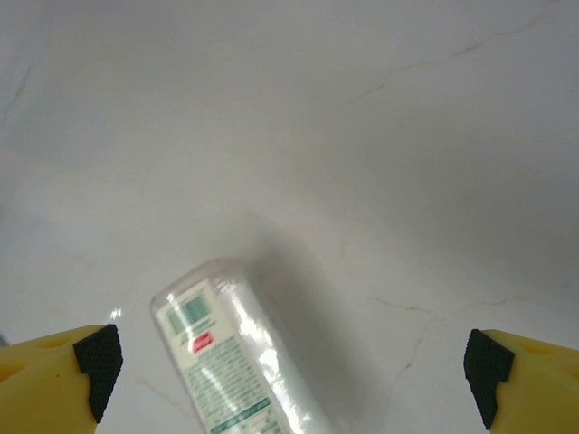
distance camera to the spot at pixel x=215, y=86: 12 inches
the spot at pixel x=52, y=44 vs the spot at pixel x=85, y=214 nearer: the spot at pixel x=85, y=214
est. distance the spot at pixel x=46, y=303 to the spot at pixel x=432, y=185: 13 inches
